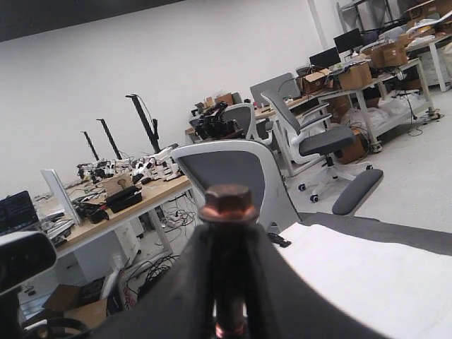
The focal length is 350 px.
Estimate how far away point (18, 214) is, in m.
1.751
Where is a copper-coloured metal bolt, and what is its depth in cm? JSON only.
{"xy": [228, 201], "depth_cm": 10.9}
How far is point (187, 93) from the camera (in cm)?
490.2
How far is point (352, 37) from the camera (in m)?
5.473
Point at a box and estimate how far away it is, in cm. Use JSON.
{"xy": [357, 77], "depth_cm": 315.1}
